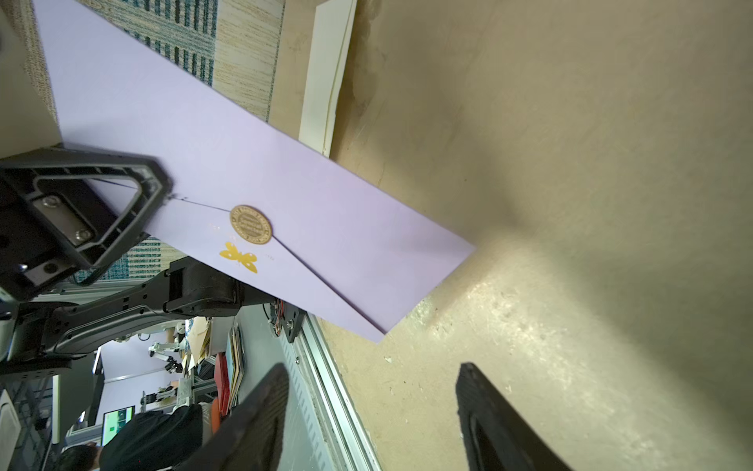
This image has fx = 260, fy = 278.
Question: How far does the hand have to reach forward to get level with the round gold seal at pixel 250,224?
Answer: 7.4 centimeters

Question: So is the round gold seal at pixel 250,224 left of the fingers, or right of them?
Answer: left

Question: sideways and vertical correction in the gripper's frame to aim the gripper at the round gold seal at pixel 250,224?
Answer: left by 7.1 centimeters, up by 2.4 centimeters

